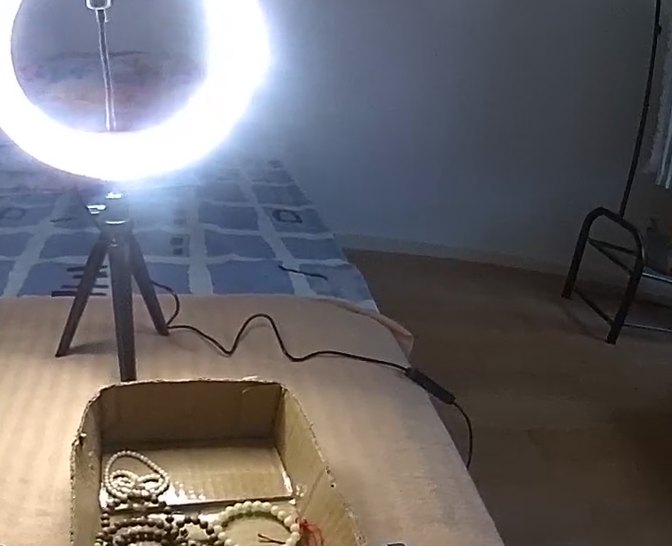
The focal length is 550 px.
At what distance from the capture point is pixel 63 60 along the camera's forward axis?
1.110 meters

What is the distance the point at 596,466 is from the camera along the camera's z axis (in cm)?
106.8

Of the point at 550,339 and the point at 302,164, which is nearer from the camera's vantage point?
the point at 550,339

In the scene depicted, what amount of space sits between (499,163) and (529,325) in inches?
24.70

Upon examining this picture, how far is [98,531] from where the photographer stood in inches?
12.88

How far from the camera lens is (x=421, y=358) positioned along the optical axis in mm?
1342

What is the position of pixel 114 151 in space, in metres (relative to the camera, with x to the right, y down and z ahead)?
(-0.192, -0.118, 0.462)

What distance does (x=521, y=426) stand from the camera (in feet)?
3.773

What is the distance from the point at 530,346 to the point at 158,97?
4.382ft

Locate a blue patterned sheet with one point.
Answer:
[240, 231]

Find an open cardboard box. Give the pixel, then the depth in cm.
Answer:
(315,455), 38.8 cm

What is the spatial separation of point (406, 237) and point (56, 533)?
1756mm

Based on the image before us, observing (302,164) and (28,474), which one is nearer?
(28,474)

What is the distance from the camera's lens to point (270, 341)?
0.639m

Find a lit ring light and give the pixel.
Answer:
(120, 36)

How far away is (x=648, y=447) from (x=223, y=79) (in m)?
1.275

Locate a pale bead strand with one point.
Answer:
[134,477]

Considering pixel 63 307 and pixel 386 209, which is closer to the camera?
pixel 63 307

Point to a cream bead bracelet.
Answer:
(257, 530)

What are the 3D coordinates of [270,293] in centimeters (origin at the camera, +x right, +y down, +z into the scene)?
(-9.4, 2.9, 78.5)

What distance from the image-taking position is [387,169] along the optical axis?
1.876 m

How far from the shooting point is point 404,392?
59.9 centimetres
